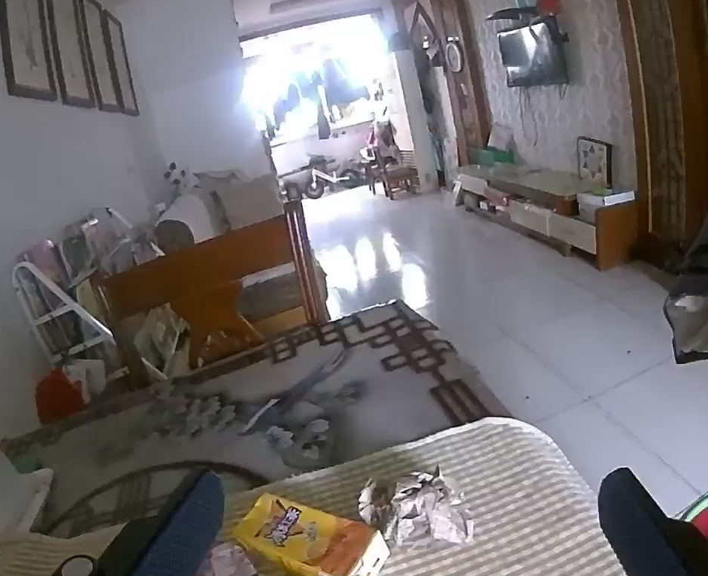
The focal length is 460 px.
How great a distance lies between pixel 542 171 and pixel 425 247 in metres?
1.06

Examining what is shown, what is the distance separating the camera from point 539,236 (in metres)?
2.97

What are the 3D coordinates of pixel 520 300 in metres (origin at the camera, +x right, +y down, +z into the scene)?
(0.856, 0.054, 2.280)

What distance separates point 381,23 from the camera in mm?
4862

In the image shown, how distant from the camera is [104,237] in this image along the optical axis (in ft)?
5.31

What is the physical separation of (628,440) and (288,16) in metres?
5.10

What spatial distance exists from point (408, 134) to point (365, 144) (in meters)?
0.68

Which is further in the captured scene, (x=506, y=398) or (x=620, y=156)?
(x=620, y=156)

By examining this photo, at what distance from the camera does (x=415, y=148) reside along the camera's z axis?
4.93 metres

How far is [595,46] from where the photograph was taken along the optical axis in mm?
2231

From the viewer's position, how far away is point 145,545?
2.83 inches

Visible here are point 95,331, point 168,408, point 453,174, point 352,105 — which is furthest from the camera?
point 352,105

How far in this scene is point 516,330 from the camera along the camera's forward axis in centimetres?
201.8

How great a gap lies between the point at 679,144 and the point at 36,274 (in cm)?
266.7

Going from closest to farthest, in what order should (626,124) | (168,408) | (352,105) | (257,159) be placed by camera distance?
1. (168,408)
2. (626,124)
3. (257,159)
4. (352,105)

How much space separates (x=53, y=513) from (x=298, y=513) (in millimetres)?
408

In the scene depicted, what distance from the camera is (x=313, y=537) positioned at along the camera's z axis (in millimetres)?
340

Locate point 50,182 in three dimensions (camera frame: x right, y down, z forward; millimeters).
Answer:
(-1071, -399, 1342)

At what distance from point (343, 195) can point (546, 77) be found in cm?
310.4

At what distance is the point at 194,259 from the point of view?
0.79 m

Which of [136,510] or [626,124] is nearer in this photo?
[136,510]

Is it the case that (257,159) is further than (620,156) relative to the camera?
Yes

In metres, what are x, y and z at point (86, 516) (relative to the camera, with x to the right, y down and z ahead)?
(-0.358, 0.277, 0.471)
